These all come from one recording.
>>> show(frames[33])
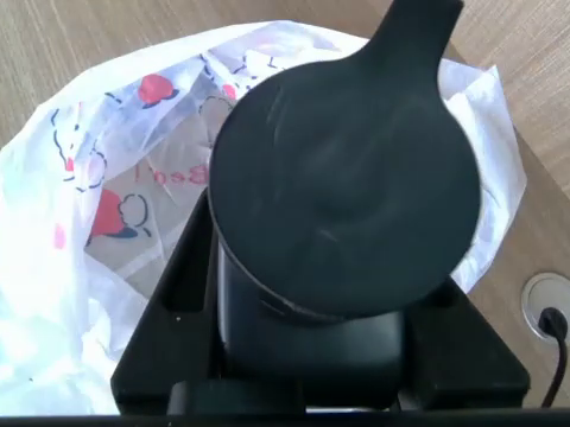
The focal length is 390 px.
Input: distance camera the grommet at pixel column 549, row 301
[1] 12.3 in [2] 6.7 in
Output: 1
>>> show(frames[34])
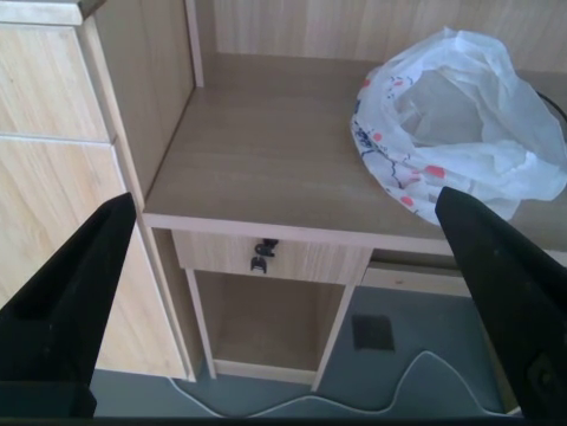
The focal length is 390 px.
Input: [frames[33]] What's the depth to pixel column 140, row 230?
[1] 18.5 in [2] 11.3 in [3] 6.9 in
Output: 2
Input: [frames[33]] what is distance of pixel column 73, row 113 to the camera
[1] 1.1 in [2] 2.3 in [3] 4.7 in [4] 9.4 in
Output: 4
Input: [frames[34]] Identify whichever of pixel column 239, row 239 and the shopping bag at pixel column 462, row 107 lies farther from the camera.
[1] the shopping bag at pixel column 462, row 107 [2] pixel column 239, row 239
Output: 1
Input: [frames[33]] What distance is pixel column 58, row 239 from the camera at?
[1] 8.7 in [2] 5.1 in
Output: 1
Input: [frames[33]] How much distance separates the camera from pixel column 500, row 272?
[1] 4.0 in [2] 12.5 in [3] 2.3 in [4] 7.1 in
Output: 2
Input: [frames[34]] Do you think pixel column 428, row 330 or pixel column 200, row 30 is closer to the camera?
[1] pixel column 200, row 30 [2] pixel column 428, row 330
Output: 1
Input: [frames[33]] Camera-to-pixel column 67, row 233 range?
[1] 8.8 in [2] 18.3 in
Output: 1
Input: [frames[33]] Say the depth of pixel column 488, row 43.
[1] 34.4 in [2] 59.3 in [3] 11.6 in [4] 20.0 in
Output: 3
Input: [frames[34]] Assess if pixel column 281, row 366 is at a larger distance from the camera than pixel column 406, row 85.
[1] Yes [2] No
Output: 1
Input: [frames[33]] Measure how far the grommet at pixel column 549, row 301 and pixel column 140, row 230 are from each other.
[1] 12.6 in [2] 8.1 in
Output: 1
